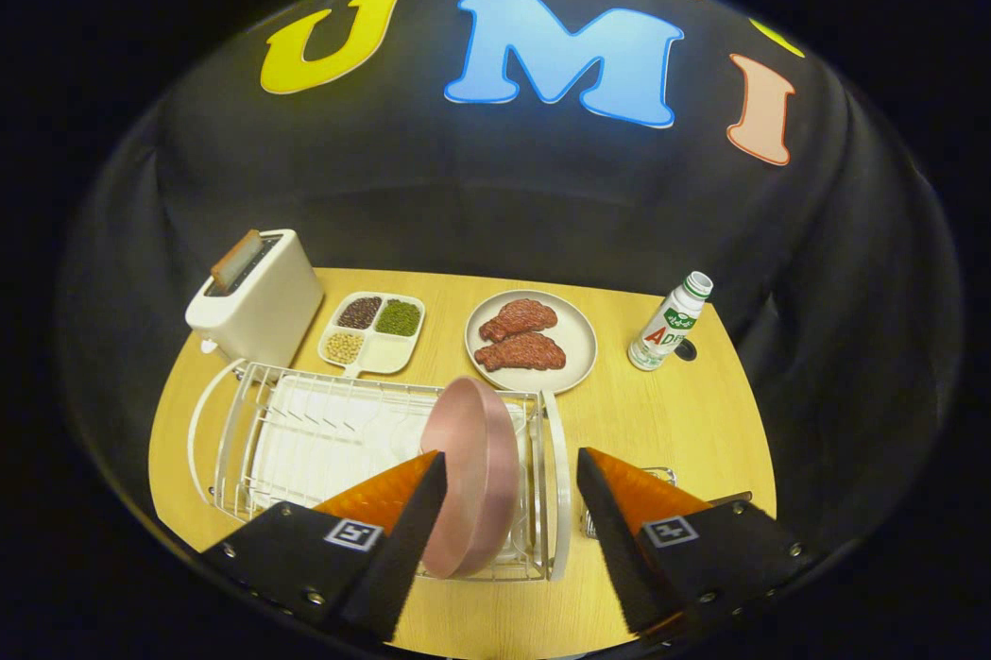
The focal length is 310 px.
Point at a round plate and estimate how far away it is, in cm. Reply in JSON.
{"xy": [574, 337], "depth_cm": 48.1}
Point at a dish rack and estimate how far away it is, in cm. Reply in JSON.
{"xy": [322, 430], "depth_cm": 32.9}
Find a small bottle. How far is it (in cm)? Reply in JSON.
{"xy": [671, 323], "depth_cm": 36.9}
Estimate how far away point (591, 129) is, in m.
0.350
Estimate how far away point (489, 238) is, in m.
0.525
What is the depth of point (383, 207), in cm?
46.3
